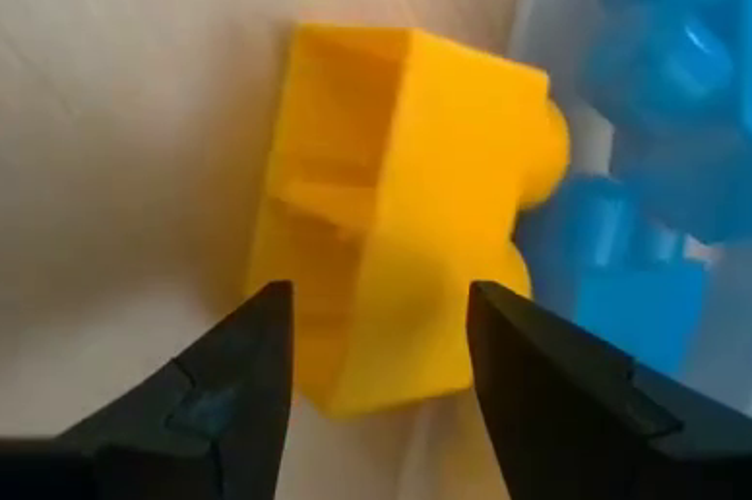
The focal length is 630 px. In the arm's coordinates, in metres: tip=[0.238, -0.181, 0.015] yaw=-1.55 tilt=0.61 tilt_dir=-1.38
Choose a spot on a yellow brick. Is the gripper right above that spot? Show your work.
Yellow brick: at (406, 229)
Going straight down, the gripper lands at: (388, 317)
Gap right in the image ~ 0.002 m
Gap up in the image ~ 0.016 m
Image right, in the arm's axes = (cos(yaw), sin(yaw)) = (cos(-1.55), sin(-1.55)) = (0.021, -1.000)
Image up, in the arm's axes = (-sin(yaw), cos(yaw)) = (1.000, 0.021)
Move = gap right * image right + gap up * image up = 0.002 * (0.021, -1.000) + 0.016 * (1.000, 0.021) = (0.016, -0.002) m
Target = tip + move = (0.238, -0.181) + (0.016, -0.002) = (0.254, -0.183) m
Distance to move = sqrt(0.016**2 + (-0.002)**2) = 0.016 m
Lined up (within 0.02 m)? 0.016 < 0.02, so yes
